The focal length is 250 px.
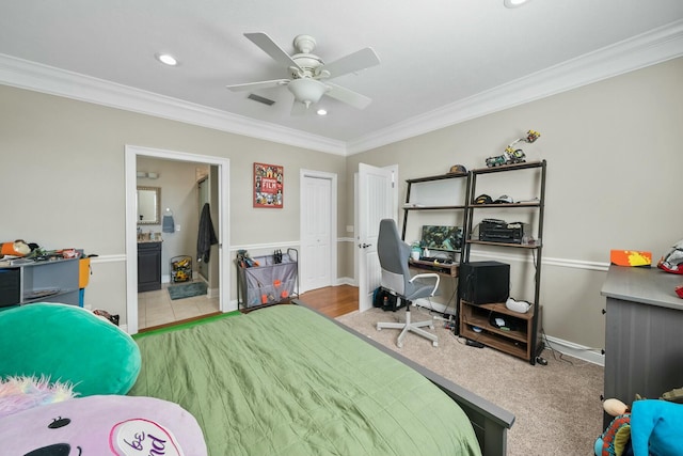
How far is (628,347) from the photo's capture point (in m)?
1.22

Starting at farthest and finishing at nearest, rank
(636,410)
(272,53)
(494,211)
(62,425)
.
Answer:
(494,211) → (272,53) → (636,410) → (62,425)

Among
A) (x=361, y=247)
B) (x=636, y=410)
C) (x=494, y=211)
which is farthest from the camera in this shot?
(x=361, y=247)

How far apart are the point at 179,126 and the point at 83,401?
10.6 ft

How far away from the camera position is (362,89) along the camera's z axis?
2.67 m

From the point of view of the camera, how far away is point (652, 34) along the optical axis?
1.88m

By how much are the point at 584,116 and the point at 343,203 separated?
337 centimetres

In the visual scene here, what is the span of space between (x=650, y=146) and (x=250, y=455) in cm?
329

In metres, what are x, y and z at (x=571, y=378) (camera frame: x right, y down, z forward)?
(1.89, 1.23, 2.03)

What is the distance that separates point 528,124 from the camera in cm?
258

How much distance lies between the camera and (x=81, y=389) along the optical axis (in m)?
0.79

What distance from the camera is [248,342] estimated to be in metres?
1.34

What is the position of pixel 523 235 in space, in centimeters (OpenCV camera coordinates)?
(185, 8, 251)

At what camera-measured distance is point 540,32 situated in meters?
1.88

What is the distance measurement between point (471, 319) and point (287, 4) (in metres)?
3.20

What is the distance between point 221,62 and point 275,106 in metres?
0.90

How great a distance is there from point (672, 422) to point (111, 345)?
1804 millimetres

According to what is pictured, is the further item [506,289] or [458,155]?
[458,155]

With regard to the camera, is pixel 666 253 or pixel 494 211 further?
pixel 494 211

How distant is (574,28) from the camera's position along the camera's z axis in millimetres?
1832

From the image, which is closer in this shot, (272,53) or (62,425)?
(62,425)

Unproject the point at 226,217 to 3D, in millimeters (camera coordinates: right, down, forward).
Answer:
(-1568, -146, 3387)

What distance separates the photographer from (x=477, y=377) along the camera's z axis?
204 cm
